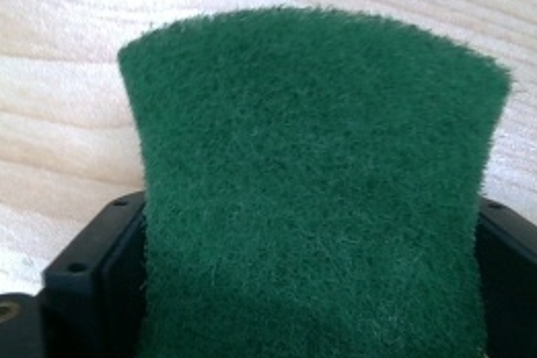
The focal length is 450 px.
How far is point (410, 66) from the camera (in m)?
0.074
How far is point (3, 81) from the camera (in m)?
0.112
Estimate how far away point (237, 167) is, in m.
0.072
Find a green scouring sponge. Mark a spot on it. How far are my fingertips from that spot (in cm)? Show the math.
Where the fingertips would meet: at (300, 231), depth ≈ 11.2 cm
Green scouring sponge: at (315, 112), depth ≈ 7.2 cm
Ahead = object depth − fingertip depth = 7.2 − 11.2 = -4.0 cm
Right of the fingertips ≈ -0.1 cm
Down from the fingertips ≈ -2.2 cm
Straight-line distance = √(ahead² + right² + down²) = √((-4.0)² + (-0.1)² + (-2.2)²) = 4.6 cm
